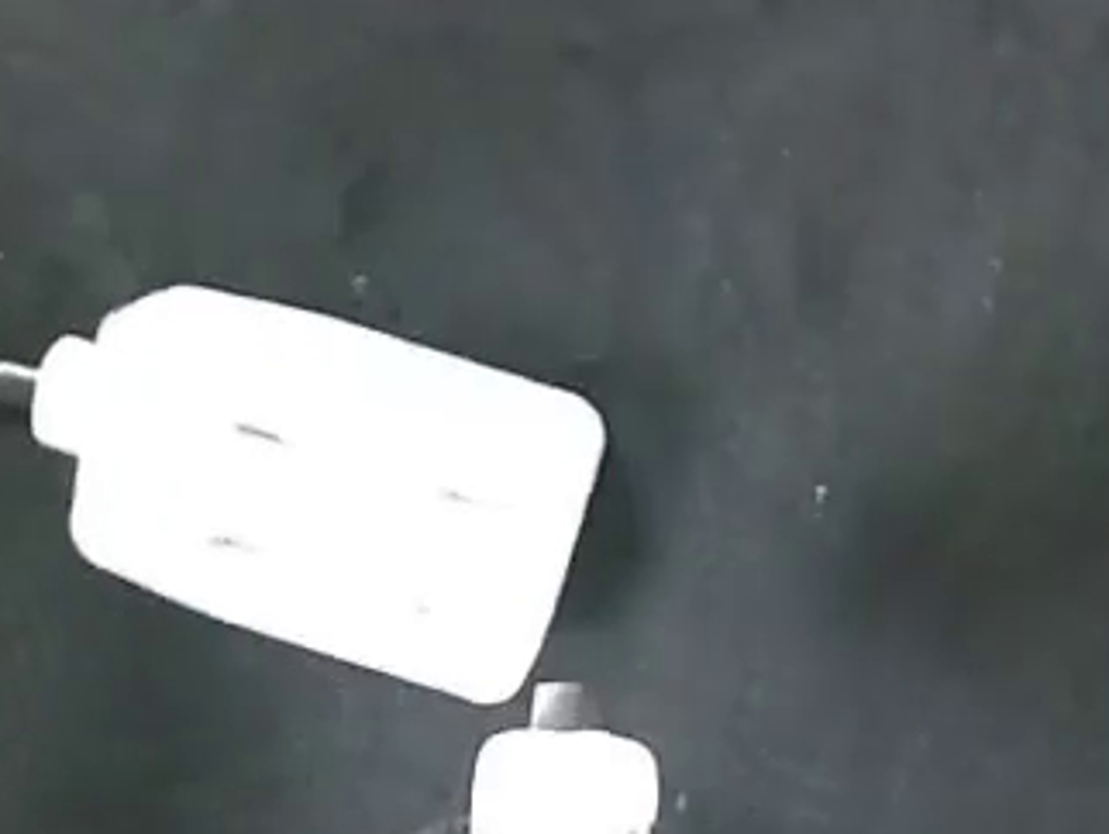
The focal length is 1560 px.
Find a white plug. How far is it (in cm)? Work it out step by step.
Pixel: (363, 497)
Opposite edges: (35, 393), (567, 561)
Size in pixels = √((567 - 35)² + (561 - 393)²) = 558 px
Real size ≈ 5.8 cm
Depth = focal length × real size / size in pixels = 1560 × 5.8 / 558 = 16.2 cm
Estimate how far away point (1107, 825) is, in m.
0.181
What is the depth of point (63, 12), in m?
0.156
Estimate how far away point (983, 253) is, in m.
0.159
